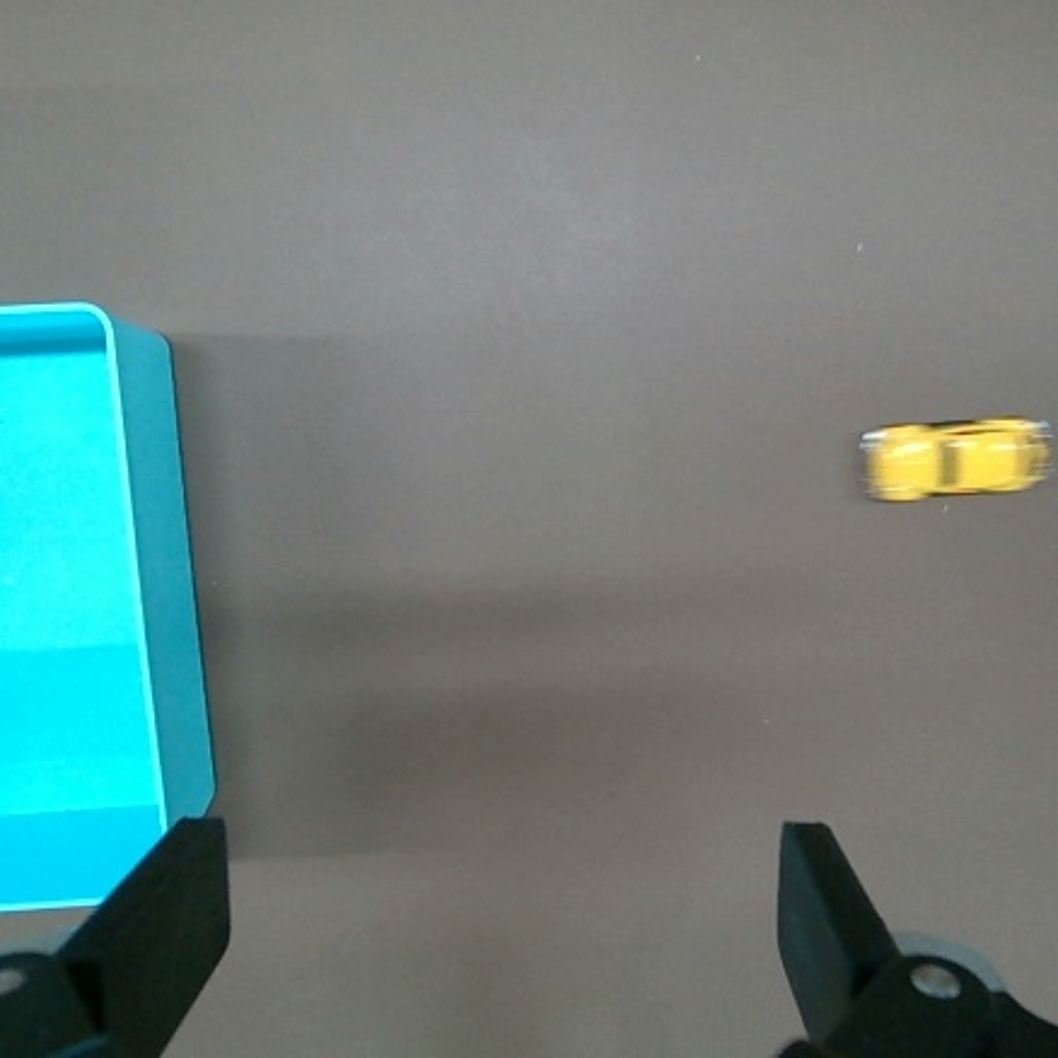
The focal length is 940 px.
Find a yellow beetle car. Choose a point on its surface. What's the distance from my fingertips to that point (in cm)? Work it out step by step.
Where the fingertips would meet: at (509, 842), depth: about 16.4 cm
Yellow beetle car: at (991, 455), depth: about 58.8 cm
Ahead = object depth - fingertip depth = 58.8 - 16.4 = 42.4 cm
Right of the fingertips: about 27.7 cm
Down from the fingertips: about -8.3 cm
Total distance = sqrt(ahead^2 + right^2 + down^2) = sqrt(42.4^2 + 27.7^2 + (-8.3)^2) = 51.3 cm
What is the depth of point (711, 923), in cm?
62.9
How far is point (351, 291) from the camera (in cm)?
56.5
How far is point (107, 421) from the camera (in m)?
0.57
